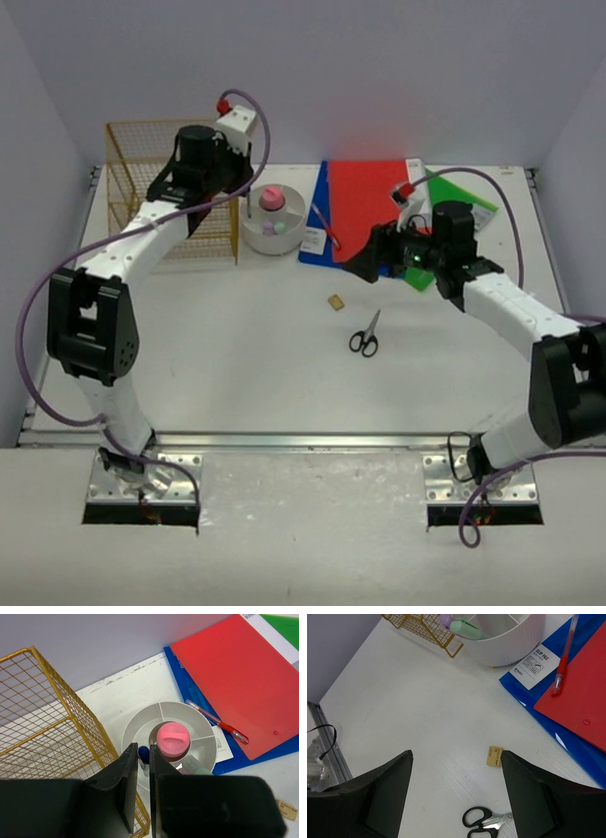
> How far does the arm still need to advance before the fingertips are even with the blue folder at (526,698)? (Unit: cm) Roughly is fine. Reply in plain English.
16 centimeters ahead.
> Determine if the blue folder at (526,698) is positioned left of the end effector. Reply YES or NO.
NO
